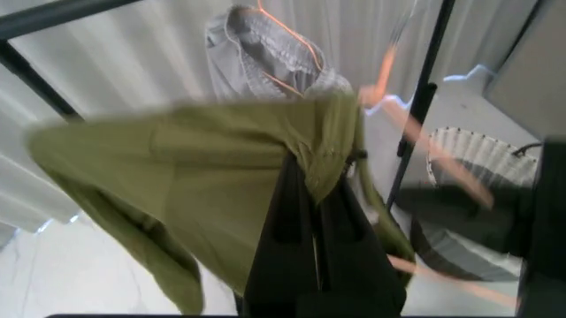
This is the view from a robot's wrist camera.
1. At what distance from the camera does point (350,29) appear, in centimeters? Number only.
116
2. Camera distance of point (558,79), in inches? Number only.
51
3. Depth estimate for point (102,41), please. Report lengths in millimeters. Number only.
936
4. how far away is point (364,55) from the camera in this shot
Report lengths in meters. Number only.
1.29
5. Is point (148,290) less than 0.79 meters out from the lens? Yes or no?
No
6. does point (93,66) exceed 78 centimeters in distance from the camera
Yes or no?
Yes
